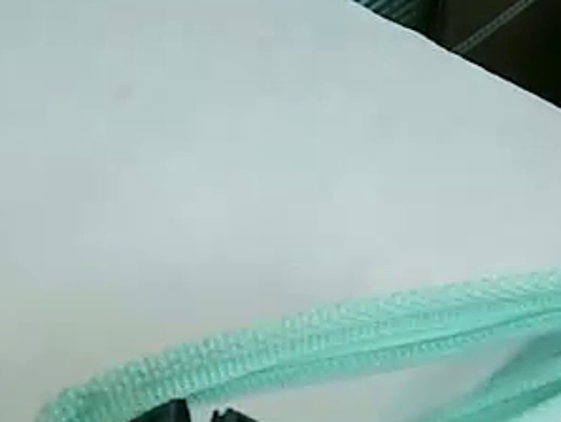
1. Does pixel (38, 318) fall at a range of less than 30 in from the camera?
Yes.
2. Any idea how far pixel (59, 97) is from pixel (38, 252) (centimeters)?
Best guess: 10 cm.
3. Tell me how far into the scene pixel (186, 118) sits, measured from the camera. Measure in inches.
Somewhere near 17 in.
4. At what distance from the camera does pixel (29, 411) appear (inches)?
13 in.
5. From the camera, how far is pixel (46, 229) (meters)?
I'd estimate 0.39 m.
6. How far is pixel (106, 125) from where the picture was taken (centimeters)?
The camera is 43 cm from pixel (106, 125).
